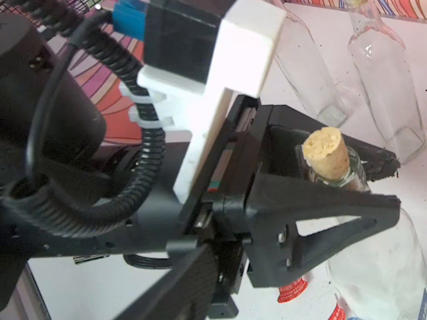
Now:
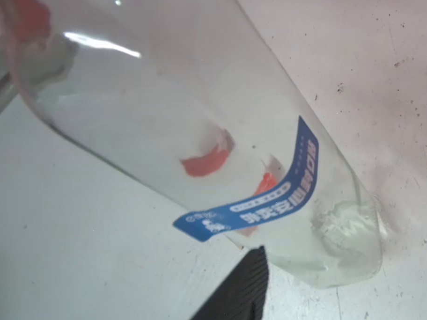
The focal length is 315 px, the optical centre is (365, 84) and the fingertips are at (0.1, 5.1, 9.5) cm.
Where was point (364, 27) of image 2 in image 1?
[415, 205]
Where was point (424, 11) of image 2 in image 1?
out of view
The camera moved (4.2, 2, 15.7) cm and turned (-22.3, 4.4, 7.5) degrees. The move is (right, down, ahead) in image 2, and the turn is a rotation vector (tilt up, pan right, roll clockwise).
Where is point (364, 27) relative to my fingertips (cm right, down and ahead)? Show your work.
Same point in image 1: (415, 205)
Lens distortion: small, but non-square pixels can throw off triangulation
Depth ≈ 29.2 cm
Right of the camera ≈ -0.1 cm
Down from the camera ≈ -4.9 cm
From the fingertips = (right, down, depth) − fingertips = (-0.1, -4.9, 29.2) − (0.1, 5.1, 9.5) = (-0.2, -10.0, 19.7) cm
Between the fingers? no
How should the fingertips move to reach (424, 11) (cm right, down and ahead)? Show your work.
Same point in image 1: out of view, so can't triangulate
Depth ≈ 28.1 cm
Right of the camera ≈ 5.2 cm
Down from the camera ≈ -6.1 cm
From the fingertips = (right, down, depth) − fingertips = (5.2, -6.1, 28.1) − (0.1, 5.1, 9.5) = (5.1, -11.2, 18.6) cm
Between the fingers? no
